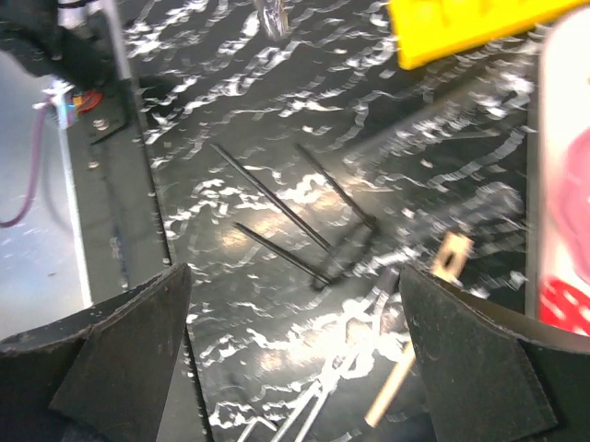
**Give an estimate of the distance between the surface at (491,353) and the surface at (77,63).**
Just about 530mm.

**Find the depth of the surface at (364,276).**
Approximately 335mm.

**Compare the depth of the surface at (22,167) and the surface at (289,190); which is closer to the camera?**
The surface at (289,190), it seems.

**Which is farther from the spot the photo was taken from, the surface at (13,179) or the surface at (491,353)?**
That would be the surface at (13,179).

